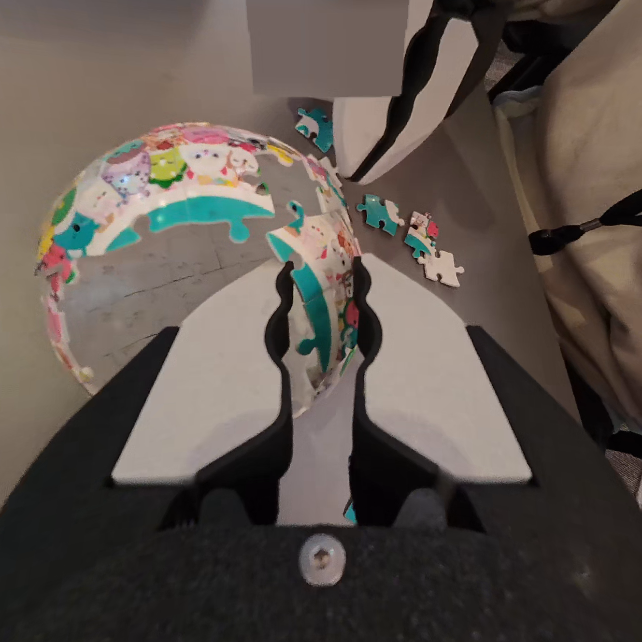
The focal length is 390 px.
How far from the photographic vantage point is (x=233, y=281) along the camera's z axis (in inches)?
4.48

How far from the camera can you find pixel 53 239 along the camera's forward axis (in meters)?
0.118

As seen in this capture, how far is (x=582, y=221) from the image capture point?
35.1 cm

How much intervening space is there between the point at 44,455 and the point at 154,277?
0.179 ft

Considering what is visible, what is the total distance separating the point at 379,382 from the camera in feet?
0.263

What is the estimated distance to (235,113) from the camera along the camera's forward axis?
263mm

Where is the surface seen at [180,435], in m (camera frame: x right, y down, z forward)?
(-0.025, 0.020, 0.071)

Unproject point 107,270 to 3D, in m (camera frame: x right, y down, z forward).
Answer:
(-0.061, -0.015, 0.111)

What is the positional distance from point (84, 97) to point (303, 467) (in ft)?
0.852

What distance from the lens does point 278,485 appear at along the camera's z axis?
0.749ft

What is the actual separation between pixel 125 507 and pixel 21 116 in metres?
0.255

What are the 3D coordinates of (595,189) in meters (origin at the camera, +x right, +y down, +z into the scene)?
(0.244, -0.119, 0.334)

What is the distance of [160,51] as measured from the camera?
0.251 meters

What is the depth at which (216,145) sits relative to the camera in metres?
0.123

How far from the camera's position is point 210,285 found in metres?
0.113
